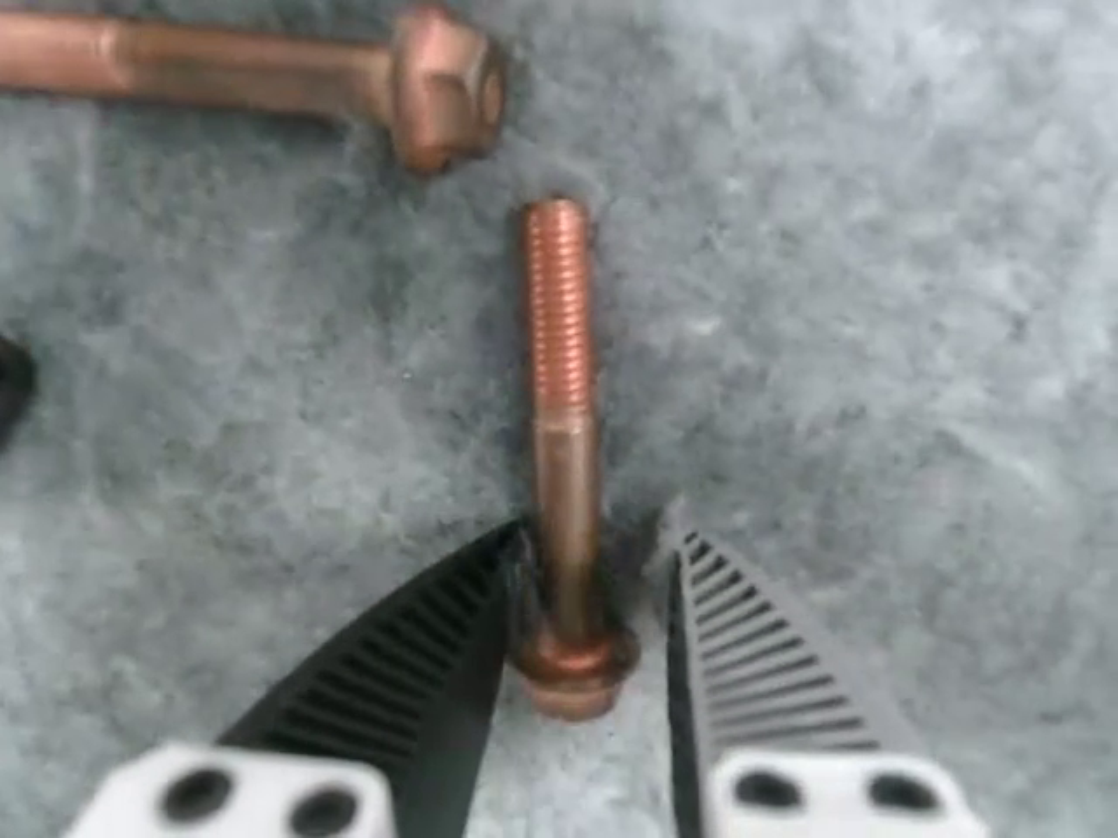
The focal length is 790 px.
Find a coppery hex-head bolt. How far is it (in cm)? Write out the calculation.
Location: (577, 662)
Opposite edges: (576, 203), (576, 720)
Size in pixels = 720 − 203 = 517 px
Real size ≈ 7.1 cm
Depth = focal length × real size / size in pixels = 790 × 7.1 / 517 = 10.8 cm
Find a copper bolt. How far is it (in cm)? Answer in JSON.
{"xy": [432, 86], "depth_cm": 9.0}
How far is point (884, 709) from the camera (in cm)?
8.0
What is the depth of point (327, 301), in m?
0.113
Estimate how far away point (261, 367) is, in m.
0.118
